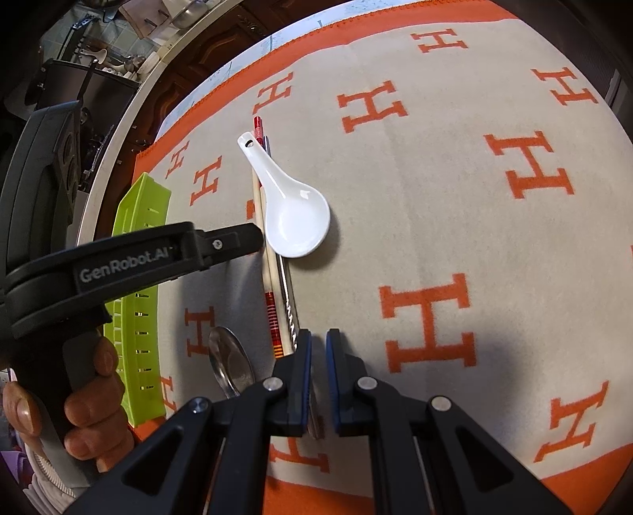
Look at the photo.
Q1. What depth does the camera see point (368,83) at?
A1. 144 mm, roughly.

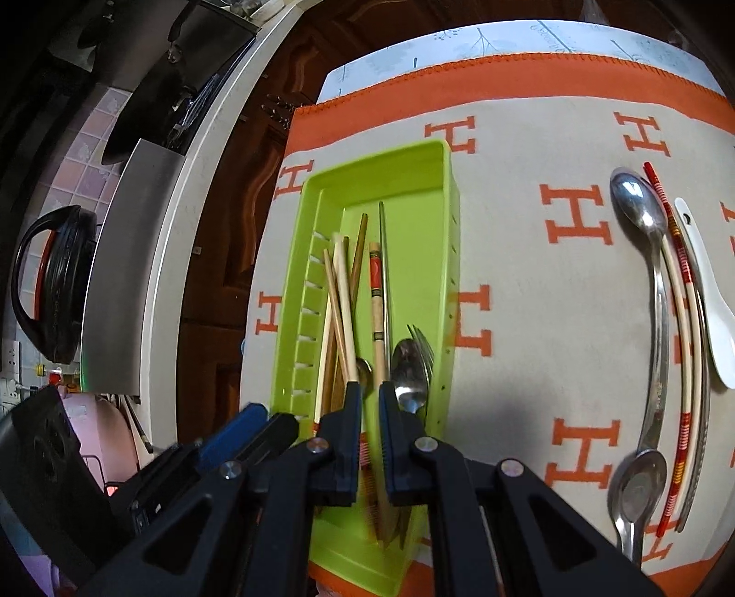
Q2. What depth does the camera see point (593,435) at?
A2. 114 mm, roughly.

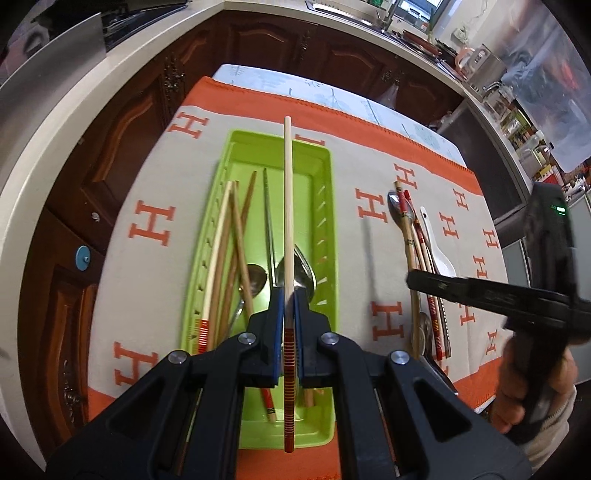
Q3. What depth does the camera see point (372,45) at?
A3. 601 mm, roughly.

